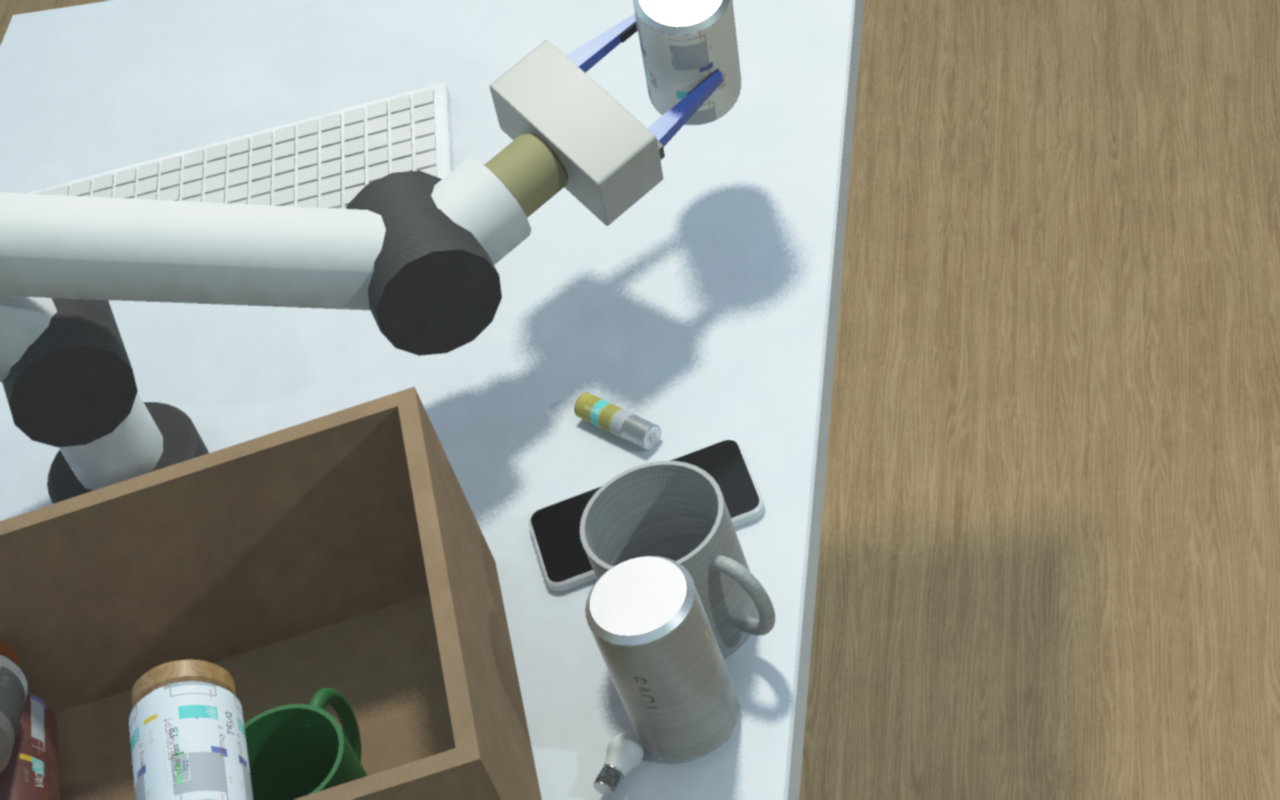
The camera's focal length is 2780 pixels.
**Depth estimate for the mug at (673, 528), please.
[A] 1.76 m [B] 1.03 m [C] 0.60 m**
A

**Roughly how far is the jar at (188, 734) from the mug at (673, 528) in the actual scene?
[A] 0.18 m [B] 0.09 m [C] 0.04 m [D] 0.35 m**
D

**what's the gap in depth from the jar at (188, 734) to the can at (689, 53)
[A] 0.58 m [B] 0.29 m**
B

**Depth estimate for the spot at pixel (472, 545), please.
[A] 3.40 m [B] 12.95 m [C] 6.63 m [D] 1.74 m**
D

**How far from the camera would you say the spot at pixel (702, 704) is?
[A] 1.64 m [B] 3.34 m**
A

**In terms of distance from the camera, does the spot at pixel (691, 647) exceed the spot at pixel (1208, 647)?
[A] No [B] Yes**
A

